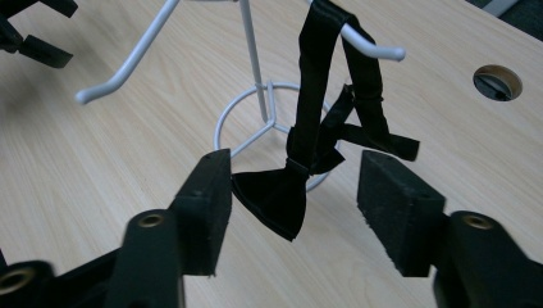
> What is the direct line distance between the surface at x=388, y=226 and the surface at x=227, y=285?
21.3 centimeters
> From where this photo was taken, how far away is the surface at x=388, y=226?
8.1 centimeters
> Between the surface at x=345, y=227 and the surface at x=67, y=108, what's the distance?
36.0 centimeters
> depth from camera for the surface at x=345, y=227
26.4 centimeters
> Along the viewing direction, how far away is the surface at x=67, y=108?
34.7 centimeters
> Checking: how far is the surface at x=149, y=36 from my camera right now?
9.2 centimeters
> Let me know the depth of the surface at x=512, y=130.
28.7 centimeters
